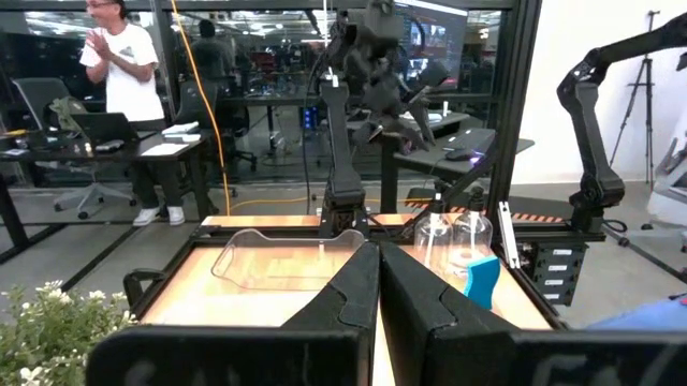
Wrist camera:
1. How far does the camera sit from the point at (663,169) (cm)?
219.2 cm
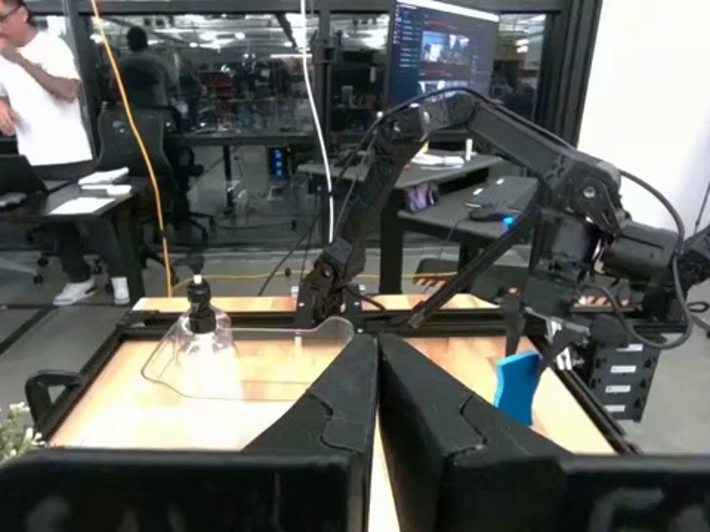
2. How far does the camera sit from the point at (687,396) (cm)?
193.5 cm
